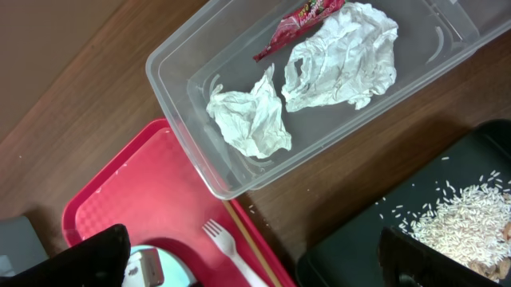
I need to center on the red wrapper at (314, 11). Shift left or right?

Right.

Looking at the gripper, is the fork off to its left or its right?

Left.

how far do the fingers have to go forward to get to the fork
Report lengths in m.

0.203 m.

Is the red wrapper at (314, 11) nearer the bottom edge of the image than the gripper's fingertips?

No.

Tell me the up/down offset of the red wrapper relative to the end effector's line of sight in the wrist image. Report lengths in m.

Up by 0.086 m.

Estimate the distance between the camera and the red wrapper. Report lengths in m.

0.308 m.

